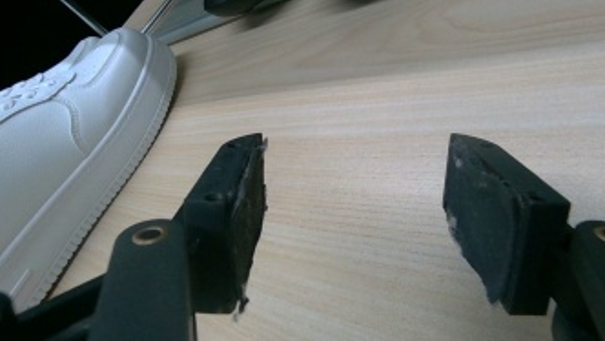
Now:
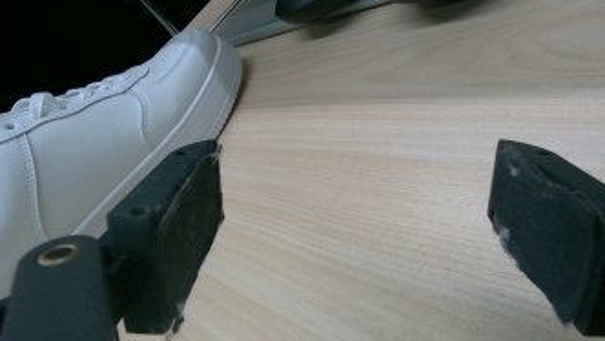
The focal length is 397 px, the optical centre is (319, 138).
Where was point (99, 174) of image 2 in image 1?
[29, 186]
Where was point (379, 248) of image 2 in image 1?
[309, 225]
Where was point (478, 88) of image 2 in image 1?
[393, 65]
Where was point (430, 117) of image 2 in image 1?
[352, 97]
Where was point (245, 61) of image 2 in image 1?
[180, 57]
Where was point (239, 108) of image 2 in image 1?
[176, 106]
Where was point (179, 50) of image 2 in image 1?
[107, 51]
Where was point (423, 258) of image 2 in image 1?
[347, 228]
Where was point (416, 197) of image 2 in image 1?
[340, 173]
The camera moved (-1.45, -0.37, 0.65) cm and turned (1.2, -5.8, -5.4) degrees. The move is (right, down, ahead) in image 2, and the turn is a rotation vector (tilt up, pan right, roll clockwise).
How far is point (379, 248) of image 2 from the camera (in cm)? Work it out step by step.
In image 1: (309, 225)
Lens distortion: small
Corrected for the turn = (309, 225) rotated by (-1.2, 5.8, 5.4) degrees = (341, 234)
Parallax in x = 341 - 379 = -38 px
Pixels from centre = 341 - 319 = 22 px
Depth = (focal length · move right - pixels from centre · move ahead) / parallax = (397 · (-1.45) - 22 · 0.65) / (-38) = (-575.65 - 14.3) / (-38) = -589.95 / (-38) = 15.5 cm
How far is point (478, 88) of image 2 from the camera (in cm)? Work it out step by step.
In image 1: (393, 65)
Lens distortion: small
Corrected for the turn = (393, 65) rotated by (-1.2, 5.8, 5.4) degrees = (442, 81)
Parallax in x = 442 - 478 = -36 px
Pixels from centre = 442 - 319 = 123 px
Depth = (focal length · move right - pixels from centre · move ahead) / parallax = (397 · (-1.45) - 123 · 0.65) / (-36) = (-575.65 - 79.95) / (-36) = -655.6 / (-36) = 18.2 cm
